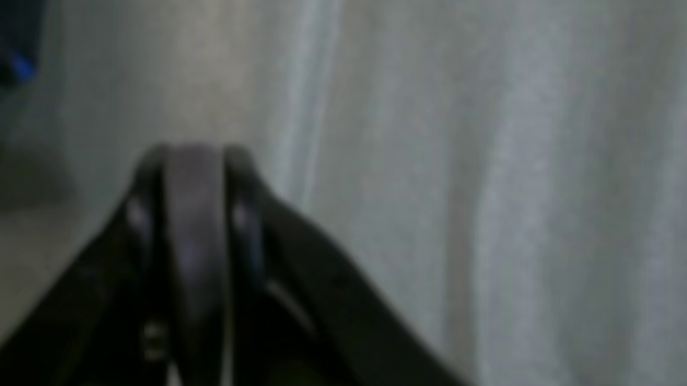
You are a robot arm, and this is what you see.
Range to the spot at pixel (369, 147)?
16.9 cm
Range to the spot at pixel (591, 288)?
17.7 cm
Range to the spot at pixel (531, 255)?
17.5 cm
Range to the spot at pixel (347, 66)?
17.0 cm
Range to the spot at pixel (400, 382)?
6.6 cm
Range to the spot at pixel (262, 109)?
16.4 cm
